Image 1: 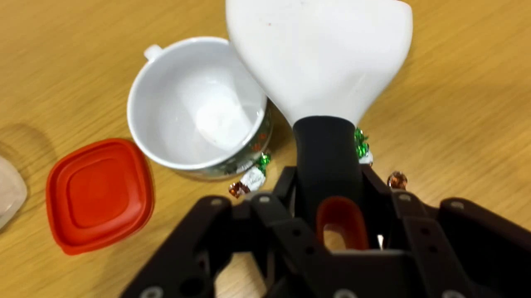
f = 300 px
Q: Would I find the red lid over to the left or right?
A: left
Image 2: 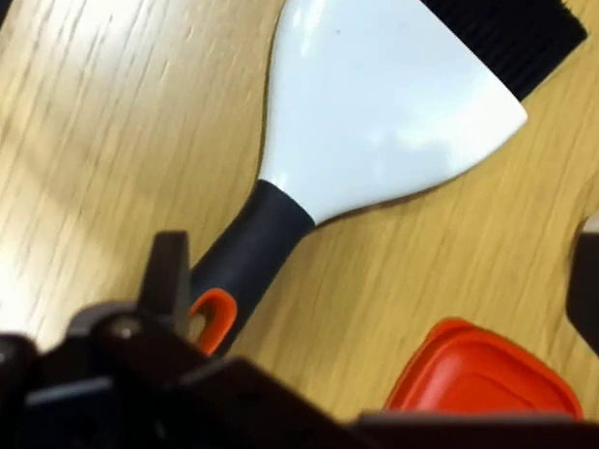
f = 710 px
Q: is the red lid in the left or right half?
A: right
